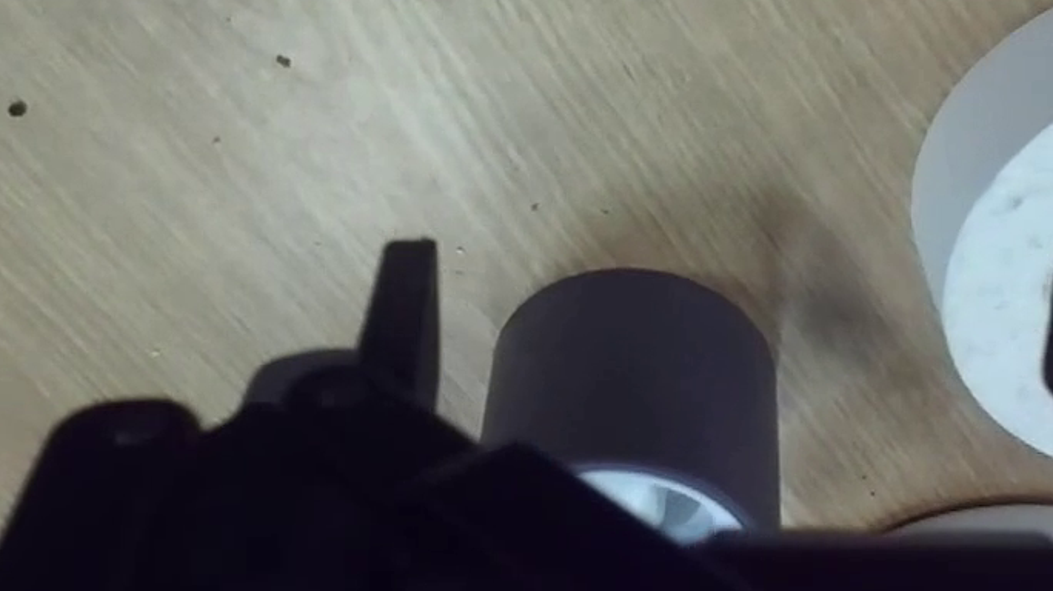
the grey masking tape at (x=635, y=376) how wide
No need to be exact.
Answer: 9 cm.
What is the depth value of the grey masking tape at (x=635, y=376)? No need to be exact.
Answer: 33 cm.
